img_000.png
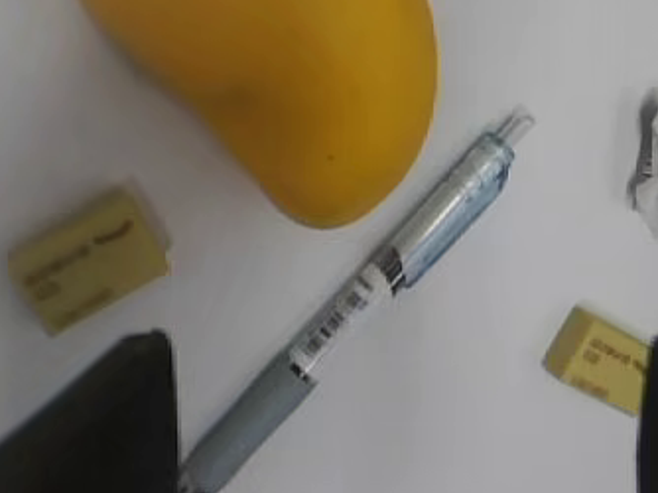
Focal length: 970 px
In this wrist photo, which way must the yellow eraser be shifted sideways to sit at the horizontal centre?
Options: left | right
right
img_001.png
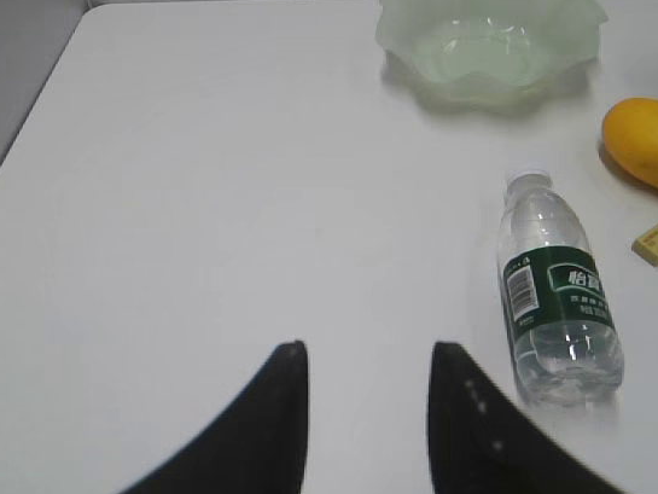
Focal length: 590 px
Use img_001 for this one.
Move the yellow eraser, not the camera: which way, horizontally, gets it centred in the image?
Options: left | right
left
